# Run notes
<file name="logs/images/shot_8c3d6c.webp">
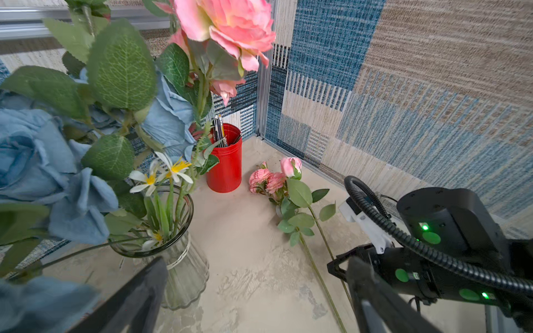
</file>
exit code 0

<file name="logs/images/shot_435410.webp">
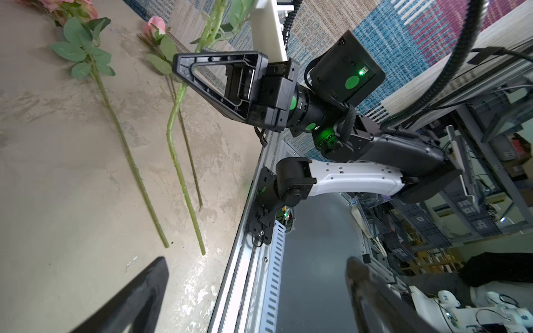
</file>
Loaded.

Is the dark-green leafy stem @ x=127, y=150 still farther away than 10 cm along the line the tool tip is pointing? yes
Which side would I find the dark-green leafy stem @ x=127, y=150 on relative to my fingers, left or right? left
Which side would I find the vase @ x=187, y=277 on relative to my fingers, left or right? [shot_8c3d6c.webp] left
